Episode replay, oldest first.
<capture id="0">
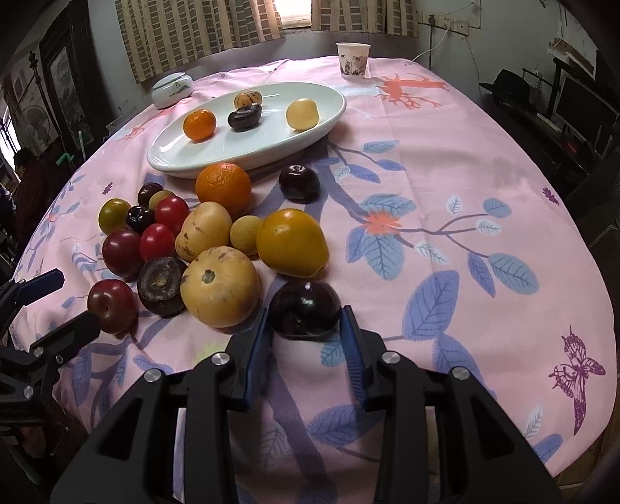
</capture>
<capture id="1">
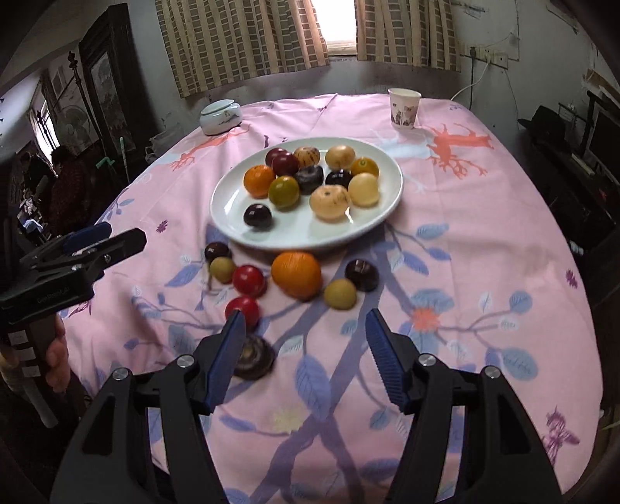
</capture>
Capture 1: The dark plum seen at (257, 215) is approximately 1.3 in in width.
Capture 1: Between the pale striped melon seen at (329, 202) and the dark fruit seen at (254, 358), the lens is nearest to the dark fruit.
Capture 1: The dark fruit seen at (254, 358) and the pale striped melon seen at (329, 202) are 6.8 in apart.
